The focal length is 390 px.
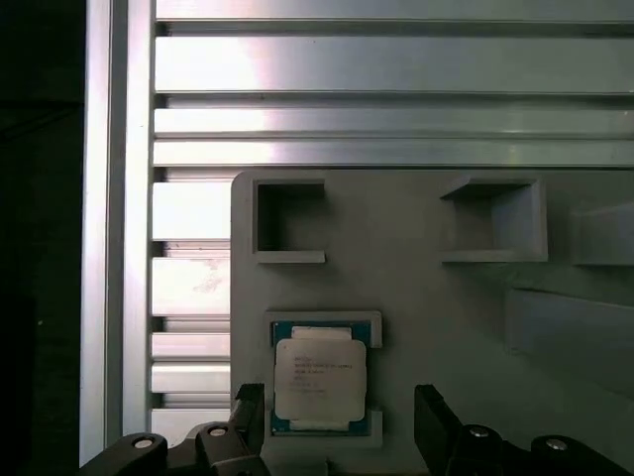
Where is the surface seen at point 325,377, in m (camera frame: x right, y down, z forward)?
(0.005, 0.063, 0.184)

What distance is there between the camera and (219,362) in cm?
20.8

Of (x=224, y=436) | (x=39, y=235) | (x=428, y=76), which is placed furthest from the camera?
(x=39, y=235)

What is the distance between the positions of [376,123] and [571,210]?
112 mm

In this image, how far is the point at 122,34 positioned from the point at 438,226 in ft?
0.655

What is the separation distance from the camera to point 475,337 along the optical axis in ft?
0.661

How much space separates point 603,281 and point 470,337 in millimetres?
77

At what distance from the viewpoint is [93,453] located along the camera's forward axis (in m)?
0.204

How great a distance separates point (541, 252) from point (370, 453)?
0.128 metres

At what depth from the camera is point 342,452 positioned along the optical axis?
0.652 ft

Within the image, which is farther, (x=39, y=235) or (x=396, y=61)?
(x=39, y=235)

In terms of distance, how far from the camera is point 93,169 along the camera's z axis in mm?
209

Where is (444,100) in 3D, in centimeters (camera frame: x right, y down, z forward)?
(7.0, -7.7, 21.3)

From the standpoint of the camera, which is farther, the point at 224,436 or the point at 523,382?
the point at 523,382

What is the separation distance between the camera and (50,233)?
104.4 cm

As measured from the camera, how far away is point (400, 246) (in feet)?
0.666

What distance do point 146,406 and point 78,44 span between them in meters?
1.179

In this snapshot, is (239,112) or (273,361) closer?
(273,361)

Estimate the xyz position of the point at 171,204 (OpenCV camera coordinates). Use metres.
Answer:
(-0.077, -0.020, 0.210)

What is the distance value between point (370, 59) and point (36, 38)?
123.0 centimetres

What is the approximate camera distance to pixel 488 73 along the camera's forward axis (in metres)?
0.212

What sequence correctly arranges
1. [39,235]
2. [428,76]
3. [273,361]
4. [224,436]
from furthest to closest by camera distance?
[39,235] > [428,76] > [273,361] > [224,436]

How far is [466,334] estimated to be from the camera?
201 millimetres
